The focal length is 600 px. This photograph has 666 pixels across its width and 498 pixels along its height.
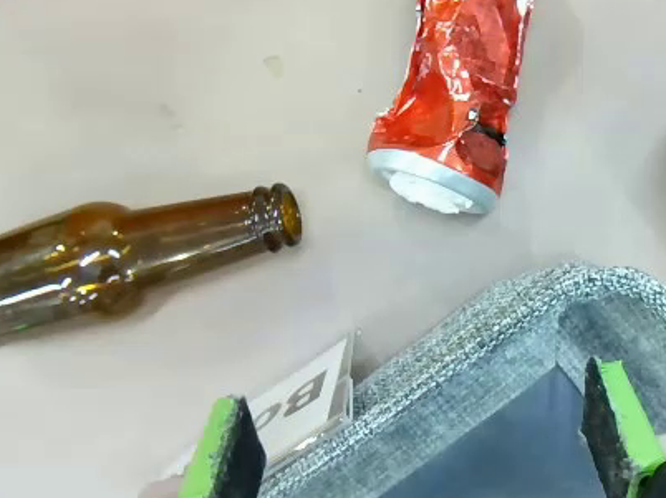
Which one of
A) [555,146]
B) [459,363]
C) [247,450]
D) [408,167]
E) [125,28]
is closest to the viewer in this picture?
[247,450]

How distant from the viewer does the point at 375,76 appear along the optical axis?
0.261m

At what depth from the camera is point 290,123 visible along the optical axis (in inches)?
10.62

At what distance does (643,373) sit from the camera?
0.621 feet

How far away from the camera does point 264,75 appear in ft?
0.903

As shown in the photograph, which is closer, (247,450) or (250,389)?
(247,450)

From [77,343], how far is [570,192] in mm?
250

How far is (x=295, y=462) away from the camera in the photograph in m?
0.176

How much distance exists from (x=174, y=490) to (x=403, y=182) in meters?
0.146

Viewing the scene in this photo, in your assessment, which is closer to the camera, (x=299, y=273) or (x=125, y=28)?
(x=299, y=273)

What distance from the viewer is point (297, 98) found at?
0.270 metres

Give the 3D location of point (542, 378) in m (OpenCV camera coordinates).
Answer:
(0.084, 0.053, 0.229)

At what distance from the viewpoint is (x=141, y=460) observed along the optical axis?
0.278 m

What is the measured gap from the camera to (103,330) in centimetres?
28.8

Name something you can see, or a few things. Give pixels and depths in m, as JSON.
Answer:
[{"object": "brown bottle", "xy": [110, 263], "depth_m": 0.238}]

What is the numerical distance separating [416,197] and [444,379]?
0.263ft

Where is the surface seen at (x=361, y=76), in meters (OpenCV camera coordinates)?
(0.012, -0.078, 0.263)

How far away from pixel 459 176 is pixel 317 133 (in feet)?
0.286
